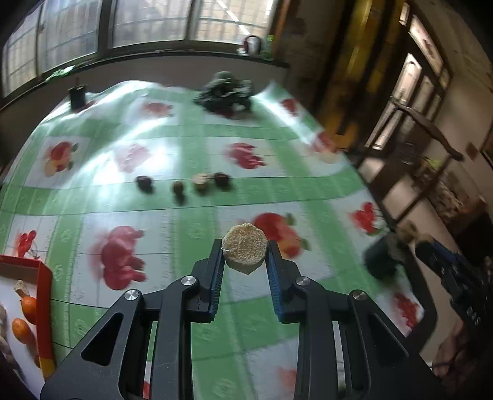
- width of the pale round cut slice @ (245,243)? (Unit: centimetres)
- 2.6 centimeters or so.
- What's the z-distance of the fruit-print cloth @ (322,232) from the camera? (Unit: centimetres)
- 27.8 centimeters, roughly.
- please estimate depth for the pale round cut slice @ (245,243)
(Unit: centimetres)
- Depth: 10.8 centimeters.
